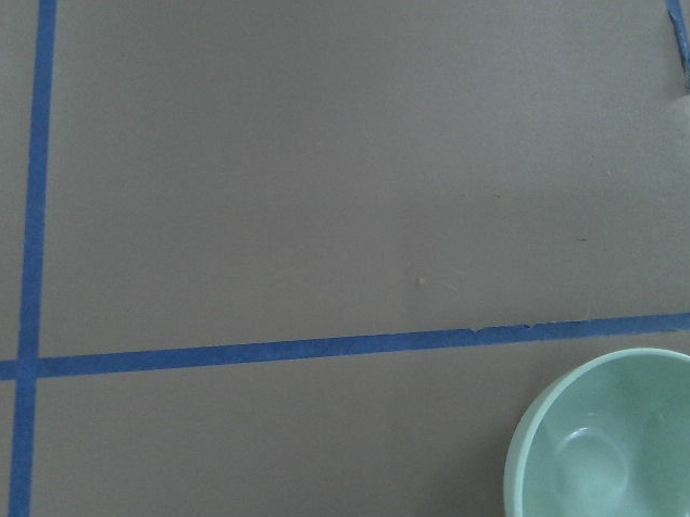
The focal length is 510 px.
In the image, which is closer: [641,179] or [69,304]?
[69,304]

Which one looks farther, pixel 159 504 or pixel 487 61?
pixel 487 61

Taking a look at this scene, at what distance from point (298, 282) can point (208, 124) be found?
0.347 feet

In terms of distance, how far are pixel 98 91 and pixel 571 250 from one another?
0.947 feet

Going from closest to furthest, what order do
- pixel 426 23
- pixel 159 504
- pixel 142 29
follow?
pixel 159 504
pixel 142 29
pixel 426 23

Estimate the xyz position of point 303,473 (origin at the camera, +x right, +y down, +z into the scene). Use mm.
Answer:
(-21, 110, 258)

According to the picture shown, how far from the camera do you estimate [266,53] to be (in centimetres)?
30.5

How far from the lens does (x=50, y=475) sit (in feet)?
0.807

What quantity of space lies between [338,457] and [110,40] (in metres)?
0.269

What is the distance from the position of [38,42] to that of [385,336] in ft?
0.851

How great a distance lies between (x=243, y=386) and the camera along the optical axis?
0.865 feet

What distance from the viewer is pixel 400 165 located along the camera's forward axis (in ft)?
0.979

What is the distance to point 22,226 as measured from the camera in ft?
0.881

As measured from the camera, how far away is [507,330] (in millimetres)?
285

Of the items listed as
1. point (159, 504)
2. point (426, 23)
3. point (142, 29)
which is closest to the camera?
point (159, 504)

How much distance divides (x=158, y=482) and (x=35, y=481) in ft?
0.192

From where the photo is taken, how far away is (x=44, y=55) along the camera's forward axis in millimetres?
289

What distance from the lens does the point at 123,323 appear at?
0.264 m

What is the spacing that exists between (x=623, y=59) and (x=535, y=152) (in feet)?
0.311

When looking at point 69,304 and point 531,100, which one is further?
point 531,100

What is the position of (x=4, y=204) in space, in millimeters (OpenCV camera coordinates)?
(-182, -29, 270)

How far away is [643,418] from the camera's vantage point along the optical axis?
26.6 centimetres

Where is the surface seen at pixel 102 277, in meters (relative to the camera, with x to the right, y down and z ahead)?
(-0.128, 0.010, 0.268)
